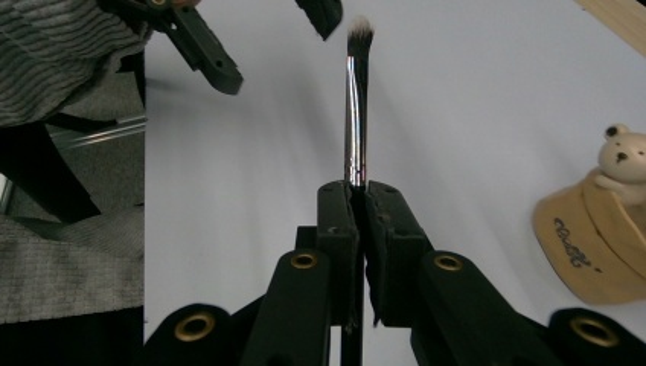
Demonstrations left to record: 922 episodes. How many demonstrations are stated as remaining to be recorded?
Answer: 922 episodes
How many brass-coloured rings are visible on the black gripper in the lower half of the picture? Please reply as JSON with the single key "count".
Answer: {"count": 4}
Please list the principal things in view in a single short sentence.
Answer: The picture shows a brush, black gripper parts, a tan object with a small bear figure, a white surface and grey ribbed fabric.
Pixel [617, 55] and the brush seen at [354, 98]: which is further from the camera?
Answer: pixel [617, 55]
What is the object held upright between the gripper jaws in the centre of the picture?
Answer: It is a brush with a shiny metal ferrule and a soft bristle tip.
